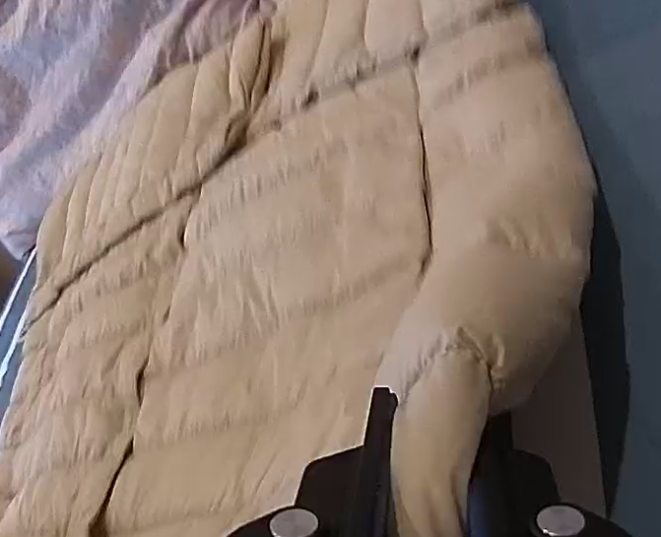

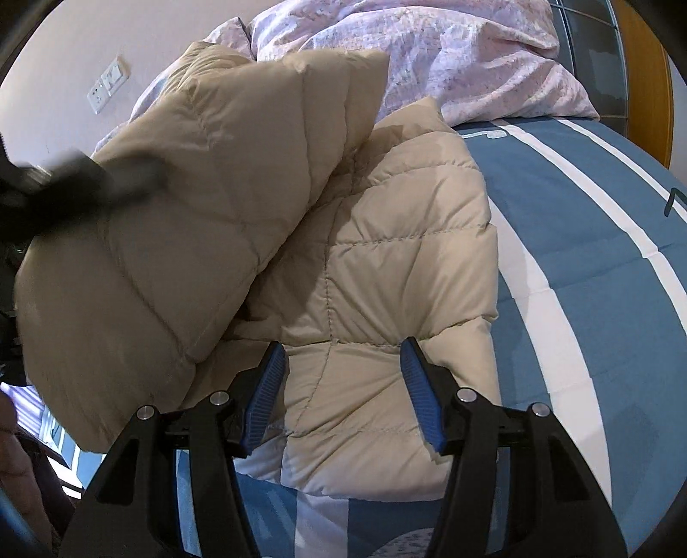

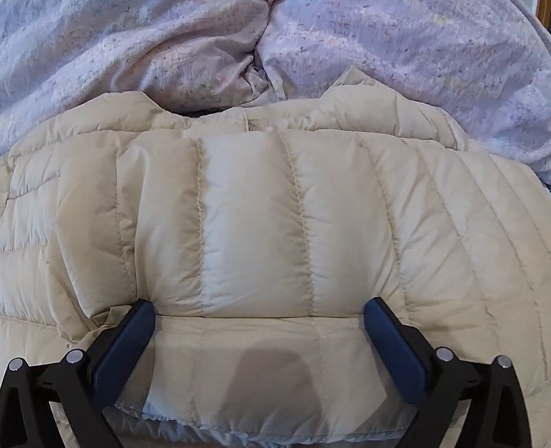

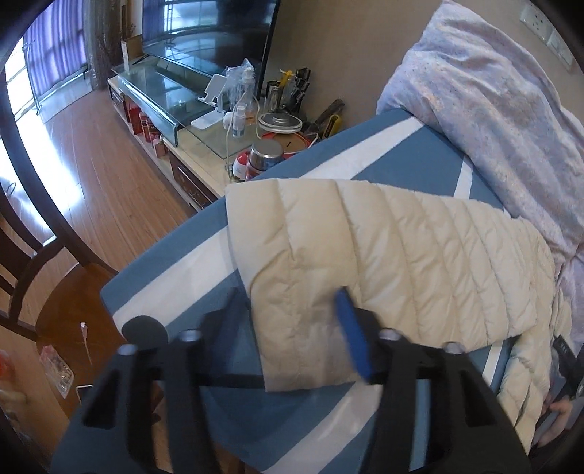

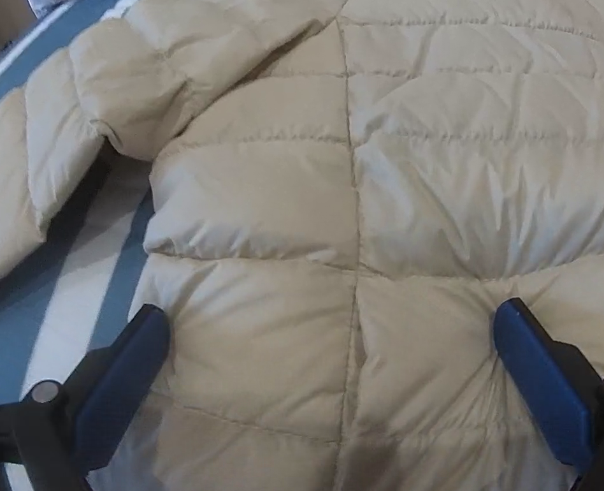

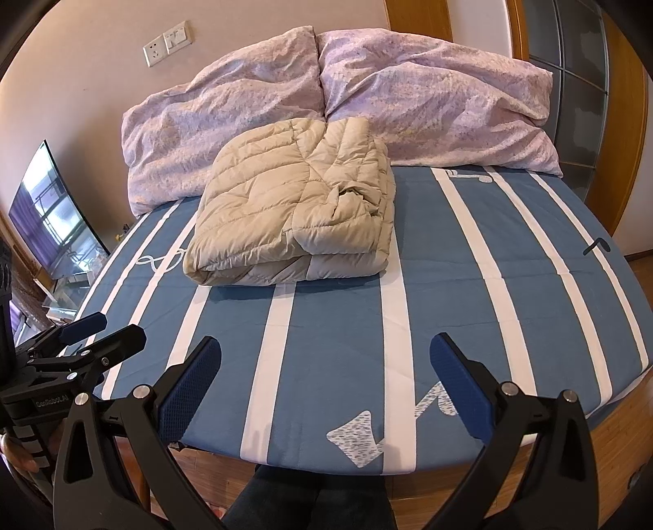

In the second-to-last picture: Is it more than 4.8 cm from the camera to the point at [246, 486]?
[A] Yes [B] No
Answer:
A
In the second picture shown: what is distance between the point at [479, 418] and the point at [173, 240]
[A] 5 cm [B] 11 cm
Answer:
B
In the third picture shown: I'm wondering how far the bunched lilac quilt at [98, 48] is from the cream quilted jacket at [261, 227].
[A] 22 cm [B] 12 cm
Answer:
A
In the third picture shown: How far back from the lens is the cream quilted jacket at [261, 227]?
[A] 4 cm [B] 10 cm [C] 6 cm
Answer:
B
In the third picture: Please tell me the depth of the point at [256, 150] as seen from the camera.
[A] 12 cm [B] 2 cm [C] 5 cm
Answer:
A
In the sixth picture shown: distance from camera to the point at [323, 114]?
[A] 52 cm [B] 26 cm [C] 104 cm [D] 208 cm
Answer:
A
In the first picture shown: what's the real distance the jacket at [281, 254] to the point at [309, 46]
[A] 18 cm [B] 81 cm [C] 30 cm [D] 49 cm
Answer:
A
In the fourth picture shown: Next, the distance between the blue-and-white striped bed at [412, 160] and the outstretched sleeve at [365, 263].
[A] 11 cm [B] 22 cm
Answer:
B
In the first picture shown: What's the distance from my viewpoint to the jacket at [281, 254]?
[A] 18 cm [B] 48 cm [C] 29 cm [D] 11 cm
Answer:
C
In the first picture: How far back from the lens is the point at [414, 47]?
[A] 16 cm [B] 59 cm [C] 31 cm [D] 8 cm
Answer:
C
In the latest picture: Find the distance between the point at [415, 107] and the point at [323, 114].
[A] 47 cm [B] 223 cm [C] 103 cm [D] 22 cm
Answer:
D
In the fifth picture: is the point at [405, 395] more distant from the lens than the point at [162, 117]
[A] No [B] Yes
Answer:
A
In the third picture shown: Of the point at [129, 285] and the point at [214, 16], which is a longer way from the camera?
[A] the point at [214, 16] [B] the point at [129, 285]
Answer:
A
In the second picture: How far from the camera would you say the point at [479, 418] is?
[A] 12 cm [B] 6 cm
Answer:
B
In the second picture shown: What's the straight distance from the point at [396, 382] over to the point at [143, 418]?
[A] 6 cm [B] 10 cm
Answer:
B
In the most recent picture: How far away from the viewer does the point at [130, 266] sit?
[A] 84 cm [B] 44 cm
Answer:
B
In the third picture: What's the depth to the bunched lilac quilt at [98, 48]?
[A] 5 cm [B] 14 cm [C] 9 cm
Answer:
B
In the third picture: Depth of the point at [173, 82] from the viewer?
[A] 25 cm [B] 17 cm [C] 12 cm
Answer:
B
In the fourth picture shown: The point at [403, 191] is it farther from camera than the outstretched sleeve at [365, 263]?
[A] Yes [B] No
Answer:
A
